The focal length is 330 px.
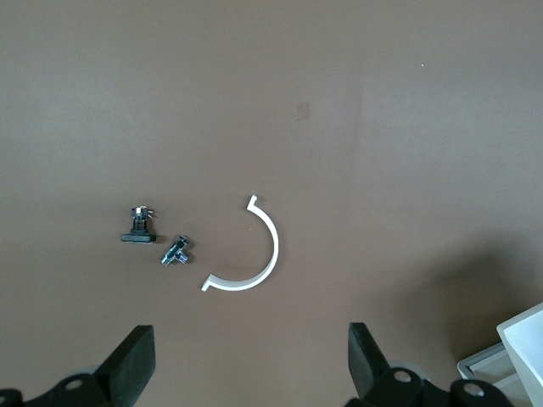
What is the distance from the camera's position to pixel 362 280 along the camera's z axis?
0.60 meters

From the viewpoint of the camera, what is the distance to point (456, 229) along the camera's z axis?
0.59 metres

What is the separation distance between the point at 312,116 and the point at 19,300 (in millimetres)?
623

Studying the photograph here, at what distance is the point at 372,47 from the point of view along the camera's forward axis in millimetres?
538

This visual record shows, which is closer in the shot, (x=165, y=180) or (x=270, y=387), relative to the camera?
(x=165, y=180)

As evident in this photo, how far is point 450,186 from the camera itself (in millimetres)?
578

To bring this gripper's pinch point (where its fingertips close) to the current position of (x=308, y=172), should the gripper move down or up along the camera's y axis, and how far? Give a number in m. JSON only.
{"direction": "up", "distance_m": 0.122}

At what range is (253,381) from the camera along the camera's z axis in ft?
2.08

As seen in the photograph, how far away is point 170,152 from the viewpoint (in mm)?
561

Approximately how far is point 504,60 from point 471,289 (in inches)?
15.95

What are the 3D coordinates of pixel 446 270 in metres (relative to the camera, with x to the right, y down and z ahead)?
(0.319, 0.118, 0.604)

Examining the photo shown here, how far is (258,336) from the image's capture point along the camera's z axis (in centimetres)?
61.8

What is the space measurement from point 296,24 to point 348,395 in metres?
0.69

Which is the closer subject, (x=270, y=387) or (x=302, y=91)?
(x=302, y=91)

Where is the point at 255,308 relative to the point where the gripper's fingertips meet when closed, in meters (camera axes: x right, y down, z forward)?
(-0.024, 0.125, 0.444)

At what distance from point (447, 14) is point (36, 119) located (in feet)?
2.30

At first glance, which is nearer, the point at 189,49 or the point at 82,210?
the point at 189,49

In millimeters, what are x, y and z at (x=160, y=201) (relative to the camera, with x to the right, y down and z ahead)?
(-198, -10, 573)

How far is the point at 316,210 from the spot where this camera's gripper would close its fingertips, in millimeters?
429

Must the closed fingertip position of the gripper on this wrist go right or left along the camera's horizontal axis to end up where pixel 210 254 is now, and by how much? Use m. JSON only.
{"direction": "left", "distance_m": 0.103}

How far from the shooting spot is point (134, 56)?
535 millimetres

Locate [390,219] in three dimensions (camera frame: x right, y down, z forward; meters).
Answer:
(0.208, 0.021, 0.586)

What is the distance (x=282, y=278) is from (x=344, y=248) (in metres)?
0.13

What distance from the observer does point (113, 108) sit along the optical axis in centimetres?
54.7

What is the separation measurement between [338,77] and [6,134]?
1.857 ft
